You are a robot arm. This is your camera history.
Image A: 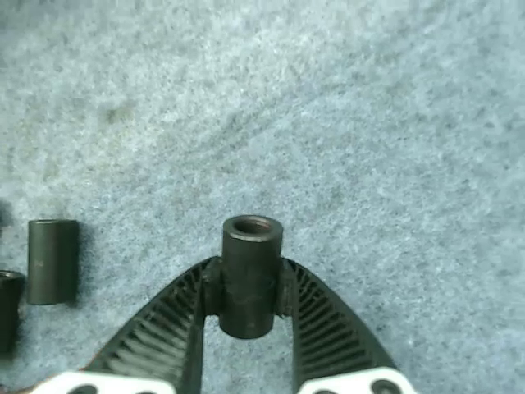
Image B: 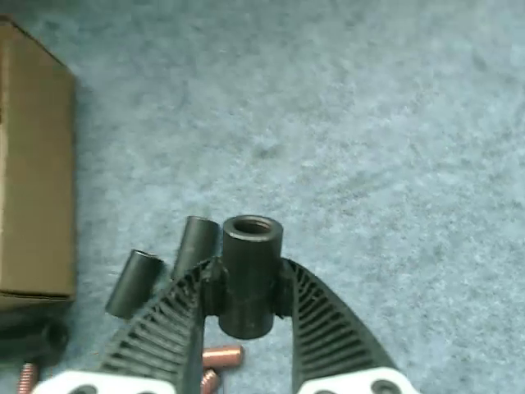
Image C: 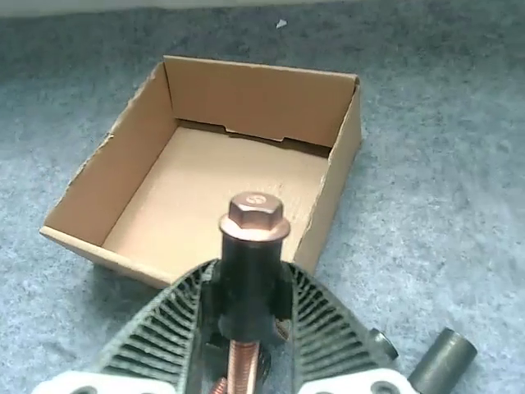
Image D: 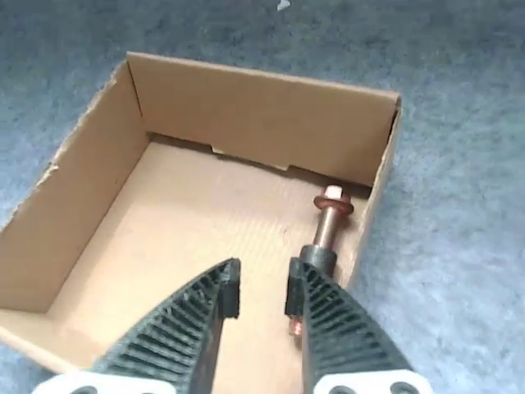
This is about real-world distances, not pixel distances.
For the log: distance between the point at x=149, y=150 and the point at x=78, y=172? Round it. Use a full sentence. The 3D distance between the point at x=149, y=150 and the point at x=78, y=172 comes to 5 centimeters.
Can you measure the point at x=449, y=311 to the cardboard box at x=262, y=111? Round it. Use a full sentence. distance from the point at x=449, y=311 to the cardboard box at x=262, y=111 is roughly 13 centimeters
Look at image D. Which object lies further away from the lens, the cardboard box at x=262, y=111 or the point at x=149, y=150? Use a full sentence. Depth comparison of the cardboard box at x=262, y=111 and the point at x=149, y=150: the farther is the point at x=149, y=150.
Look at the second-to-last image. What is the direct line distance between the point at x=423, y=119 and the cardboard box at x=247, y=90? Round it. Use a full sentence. The direct distance between the point at x=423, y=119 and the cardboard box at x=247, y=90 works out to 13 centimeters.
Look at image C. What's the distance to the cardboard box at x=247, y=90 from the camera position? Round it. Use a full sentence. The cardboard box at x=247, y=90 sits 26 centimeters from the camera.
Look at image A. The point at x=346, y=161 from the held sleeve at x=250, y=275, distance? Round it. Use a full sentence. In the real scene, the point at x=346, y=161 and the held sleeve at x=250, y=275 are separated by 7 centimeters, point to point.
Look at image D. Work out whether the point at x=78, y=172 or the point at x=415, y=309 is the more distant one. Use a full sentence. Given the point at x=78, y=172 and the point at x=415, y=309, the farther one from the lens is the point at x=78, y=172.
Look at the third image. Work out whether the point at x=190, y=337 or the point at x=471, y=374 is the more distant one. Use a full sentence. Of the point at x=190, y=337 and the point at x=471, y=374, the more distant from the viewpoint is the point at x=471, y=374.
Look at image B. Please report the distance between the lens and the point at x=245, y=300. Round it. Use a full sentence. The scene depth at the point at x=245, y=300 is 11 centimeters.
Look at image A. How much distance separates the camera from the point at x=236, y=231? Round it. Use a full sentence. In camera coordinates, the point at x=236, y=231 has a depth of 11 centimeters.
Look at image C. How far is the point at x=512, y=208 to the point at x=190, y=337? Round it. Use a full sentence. In the real scene, the point at x=512, y=208 and the point at x=190, y=337 are separated by 21 centimeters, point to point.
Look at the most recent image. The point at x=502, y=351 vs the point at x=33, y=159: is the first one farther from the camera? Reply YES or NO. NO
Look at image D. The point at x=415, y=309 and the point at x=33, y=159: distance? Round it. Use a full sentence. distance from the point at x=415, y=309 to the point at x=33, y=159 is roughly 26 centimeters
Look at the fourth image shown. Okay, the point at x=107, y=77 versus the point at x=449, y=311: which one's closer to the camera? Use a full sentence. Measured from the camera, the closer of the point at x=107, y=77 and the point at x=449, y=311 is the point at x=449, y=311.
